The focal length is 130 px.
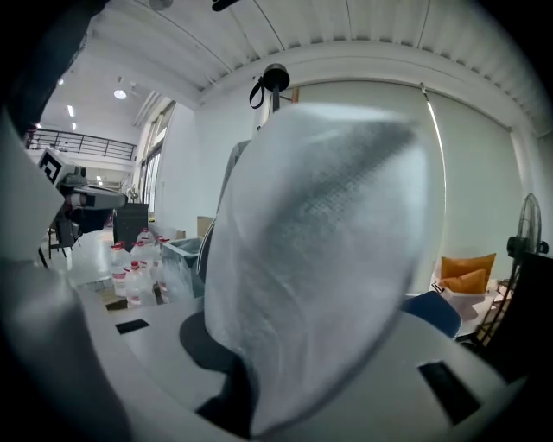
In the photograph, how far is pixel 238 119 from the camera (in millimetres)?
1134

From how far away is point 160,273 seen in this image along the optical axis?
993mm

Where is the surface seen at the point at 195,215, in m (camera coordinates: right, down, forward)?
(-0.991, -0.074, 1.418)

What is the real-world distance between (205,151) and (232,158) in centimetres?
134.9

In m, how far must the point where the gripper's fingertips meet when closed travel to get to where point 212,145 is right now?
1.660

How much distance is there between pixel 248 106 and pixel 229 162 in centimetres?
123.6

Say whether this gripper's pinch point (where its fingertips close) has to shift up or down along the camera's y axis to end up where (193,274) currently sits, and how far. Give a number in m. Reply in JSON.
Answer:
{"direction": "down", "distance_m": 0.264}

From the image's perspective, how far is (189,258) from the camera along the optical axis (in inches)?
26.31

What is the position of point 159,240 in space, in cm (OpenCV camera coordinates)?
(-134.8, 21.6, 117.4)

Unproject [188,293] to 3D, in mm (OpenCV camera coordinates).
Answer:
(-574, 467, 679)

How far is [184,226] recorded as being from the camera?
1524 mm

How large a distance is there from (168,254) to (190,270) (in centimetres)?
32.1

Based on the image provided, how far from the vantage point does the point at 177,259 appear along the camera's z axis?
706 millimetres

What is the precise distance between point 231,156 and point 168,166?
2317mm

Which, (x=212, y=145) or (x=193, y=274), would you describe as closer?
(x=193, y=274)

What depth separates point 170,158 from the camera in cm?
170.2

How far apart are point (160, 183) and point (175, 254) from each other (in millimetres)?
2125

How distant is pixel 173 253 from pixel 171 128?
266.1cm

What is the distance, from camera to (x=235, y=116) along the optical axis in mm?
1145

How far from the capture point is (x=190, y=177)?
1441 mm

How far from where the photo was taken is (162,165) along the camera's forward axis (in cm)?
187.7
